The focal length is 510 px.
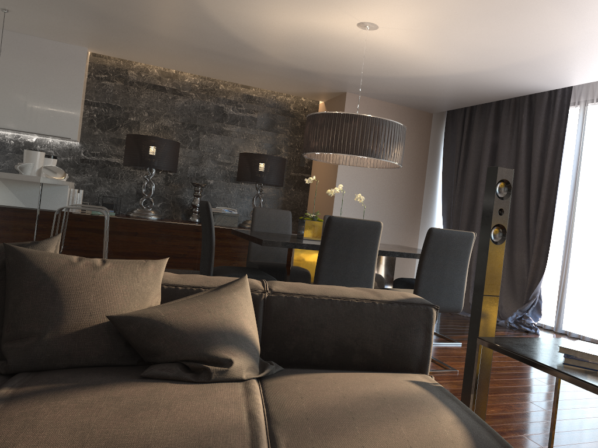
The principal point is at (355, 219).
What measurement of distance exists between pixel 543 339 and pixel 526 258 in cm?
384

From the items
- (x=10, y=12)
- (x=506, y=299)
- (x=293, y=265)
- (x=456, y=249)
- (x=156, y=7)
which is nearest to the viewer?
(x=456, y=249)

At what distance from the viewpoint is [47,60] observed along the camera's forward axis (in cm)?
554

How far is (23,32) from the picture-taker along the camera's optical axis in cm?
540

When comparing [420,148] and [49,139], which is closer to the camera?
[49,139]

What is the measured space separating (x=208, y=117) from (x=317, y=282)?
14.0ft

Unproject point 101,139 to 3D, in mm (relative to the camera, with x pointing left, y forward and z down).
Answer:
(3019, 6103, -949)

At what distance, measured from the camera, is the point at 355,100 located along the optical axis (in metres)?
6.39

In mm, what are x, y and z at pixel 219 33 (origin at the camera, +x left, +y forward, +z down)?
(1236, 4689, -1694)

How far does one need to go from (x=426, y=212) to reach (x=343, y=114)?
11.6 ft

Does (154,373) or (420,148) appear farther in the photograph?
(420,148)

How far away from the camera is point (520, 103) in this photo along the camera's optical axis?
5.95 metres

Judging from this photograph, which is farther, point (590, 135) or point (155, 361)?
point (590, 135)

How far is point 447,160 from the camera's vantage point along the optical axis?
7066 mm

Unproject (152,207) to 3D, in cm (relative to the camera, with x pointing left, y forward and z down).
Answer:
(239, 604, -14)

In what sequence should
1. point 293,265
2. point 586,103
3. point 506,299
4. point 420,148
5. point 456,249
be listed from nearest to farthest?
point 456,249 → point 293,265 → point 586,103 → point 506,299 → point 420,148

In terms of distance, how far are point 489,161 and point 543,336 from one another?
219cm

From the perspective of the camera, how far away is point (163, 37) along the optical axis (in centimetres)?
498

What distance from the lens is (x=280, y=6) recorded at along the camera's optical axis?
3.91 meters

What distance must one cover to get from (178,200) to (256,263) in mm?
2633

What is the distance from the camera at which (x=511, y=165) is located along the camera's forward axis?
605 cm

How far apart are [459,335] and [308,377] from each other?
3346mm

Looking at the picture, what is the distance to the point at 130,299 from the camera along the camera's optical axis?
164cm
